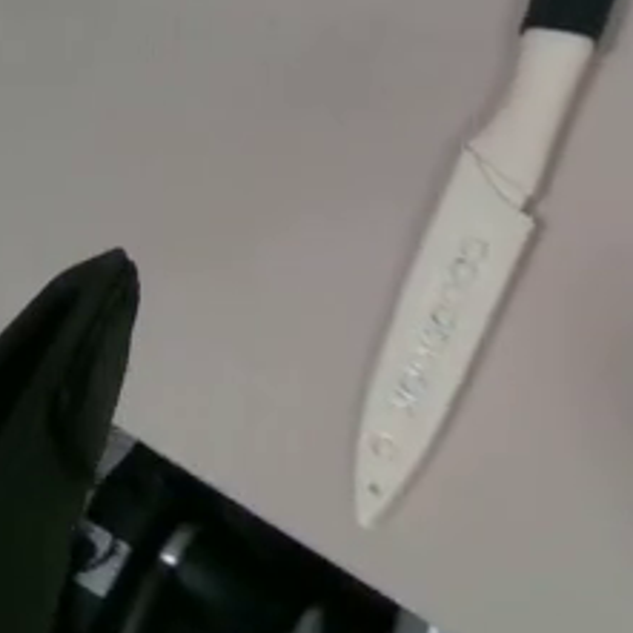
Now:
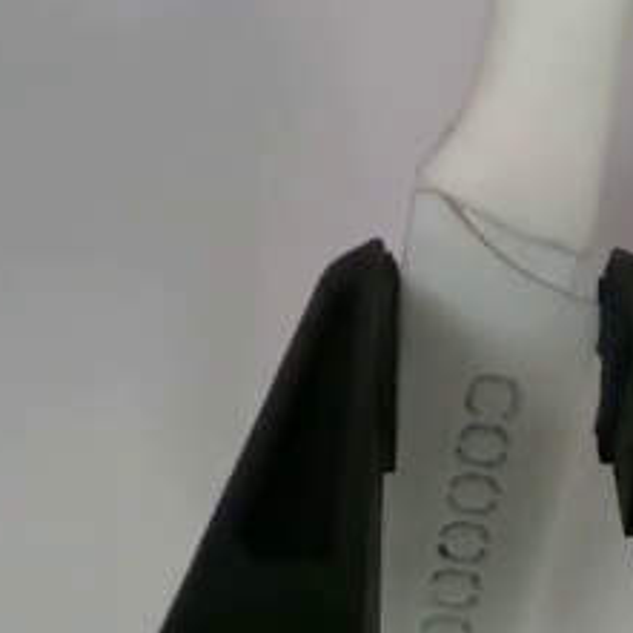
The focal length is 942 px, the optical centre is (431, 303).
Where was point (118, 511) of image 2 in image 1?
[133, 121]
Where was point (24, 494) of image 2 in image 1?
[72, 101]
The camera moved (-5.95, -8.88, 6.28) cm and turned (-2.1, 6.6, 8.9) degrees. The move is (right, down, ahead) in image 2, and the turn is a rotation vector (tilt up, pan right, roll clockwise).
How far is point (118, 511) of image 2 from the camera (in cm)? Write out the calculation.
In image 1: (133, 121)
Lens distortion: small
With the camera's turn undone = (133, 121) rotated by (2.1, -6.6, -8.9) degrees = (-23, 135)
Shift in y = 135 - 511 = -376 px
Pixels from centre = 135 - 303 = -168 px
Depth = (focal length * move down - pixels from centre * move ahead) / shift = (942 * (-8.88) - (-168) * 6.28) / (-376) = (-8364.96 - (-1055.04)) / (-376) = -7309.92 / (-376) = 19.4 cm
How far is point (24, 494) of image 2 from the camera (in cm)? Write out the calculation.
In image 1: (72, 101)
Lens distortion: small
With the camera's turn undone = (72, 101) rotated by (2.1, -6.6, -8.9) degrees = (-94, 123)
Shift in y = 123 - 494 = -371 px
Pixels from centre = 123 - 303 = -180 px
Depth = (focal length * move down - pixels from centre * move ahead) / shift = (942 * (-8.88) - (-180) * 6.28) / (-371) = (-8364.96 - (-1130.4)) / (-371) = -7234.56 / (-371) = 19.5 cm
